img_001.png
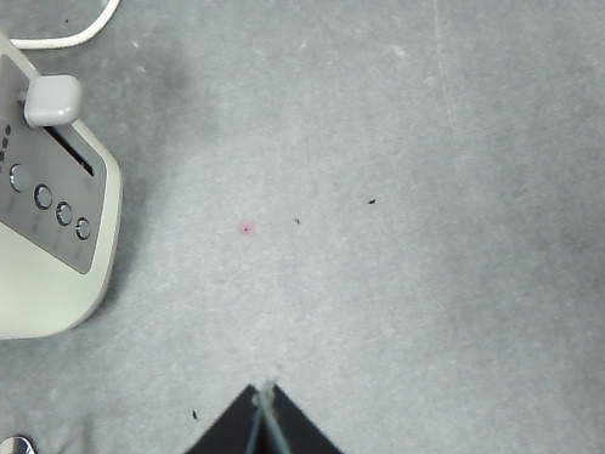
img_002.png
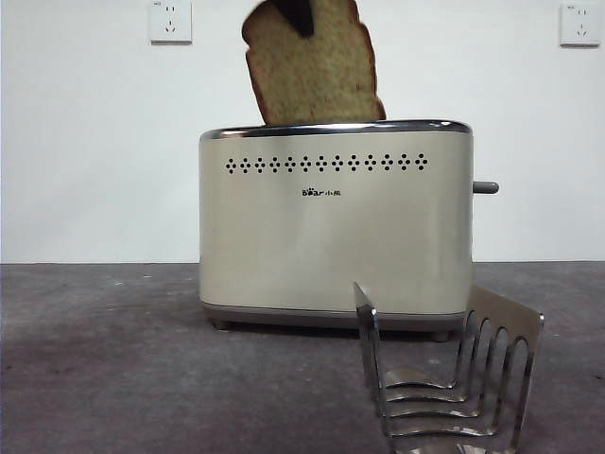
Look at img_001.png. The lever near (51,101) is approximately 2.9 cm in width.
